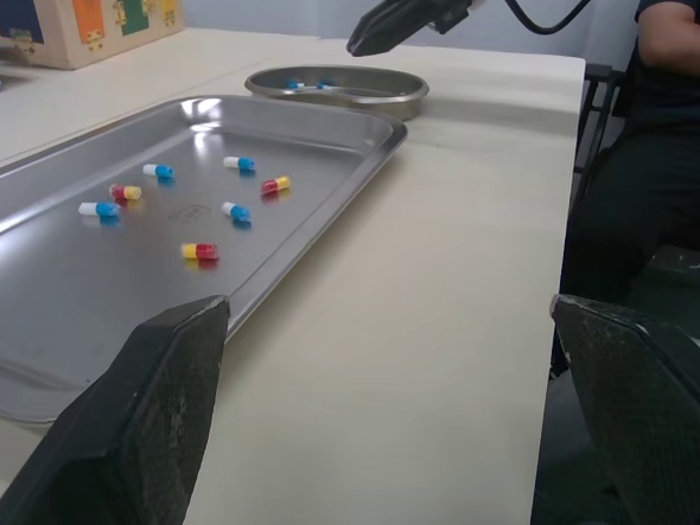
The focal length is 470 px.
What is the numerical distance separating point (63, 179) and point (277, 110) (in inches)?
6.60

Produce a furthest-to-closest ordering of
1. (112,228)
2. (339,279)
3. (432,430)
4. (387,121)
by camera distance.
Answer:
1. (387,121)
2. (112,228)
3. (339,279)
4. (432,430)

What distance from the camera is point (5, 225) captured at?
26.4cm

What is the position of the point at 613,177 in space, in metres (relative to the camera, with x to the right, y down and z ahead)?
(0.499, -0.161, 0.873)

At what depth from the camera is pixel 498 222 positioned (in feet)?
0.872

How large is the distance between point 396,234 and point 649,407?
7.51 inches

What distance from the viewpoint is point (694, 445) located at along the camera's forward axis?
6.1cm

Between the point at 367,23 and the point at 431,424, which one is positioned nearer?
the point at 431,424

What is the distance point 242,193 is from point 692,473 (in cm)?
27.0

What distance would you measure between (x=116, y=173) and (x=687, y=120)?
98.3 centimetres

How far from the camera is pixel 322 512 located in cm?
13.0

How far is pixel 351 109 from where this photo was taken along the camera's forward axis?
0.365 meters

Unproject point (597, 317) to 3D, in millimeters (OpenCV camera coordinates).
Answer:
(46, 10, 86)

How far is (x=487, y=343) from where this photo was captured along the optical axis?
0.616ft

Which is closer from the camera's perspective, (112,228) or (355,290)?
(355,290)

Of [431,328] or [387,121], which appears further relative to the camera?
[387,121]

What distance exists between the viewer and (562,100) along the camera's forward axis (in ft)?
1.528

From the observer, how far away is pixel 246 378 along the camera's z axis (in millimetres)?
171

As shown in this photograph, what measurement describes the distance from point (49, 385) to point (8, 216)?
0.153 meters

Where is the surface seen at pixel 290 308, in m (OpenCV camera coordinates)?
(-0.026, 0.020, 0.204)

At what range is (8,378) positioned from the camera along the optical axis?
0.149 meters

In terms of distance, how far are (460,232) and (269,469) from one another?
165 millimetres

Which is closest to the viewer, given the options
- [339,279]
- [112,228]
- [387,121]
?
[339,279]
